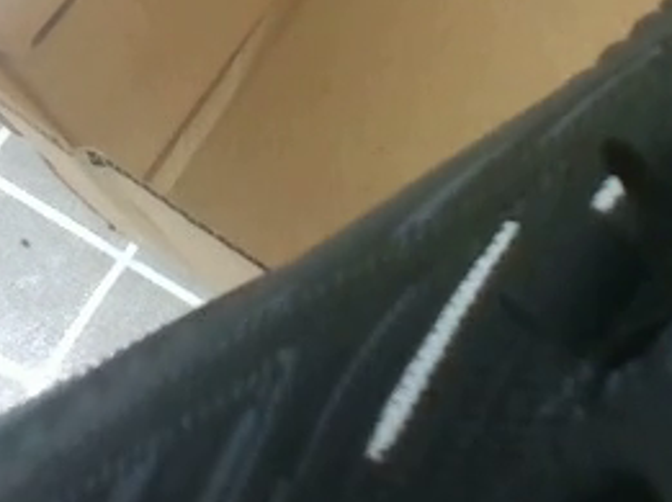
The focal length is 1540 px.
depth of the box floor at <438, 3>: 41.1 cm
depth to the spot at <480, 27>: 40.8 cm
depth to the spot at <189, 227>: 28.4 cm
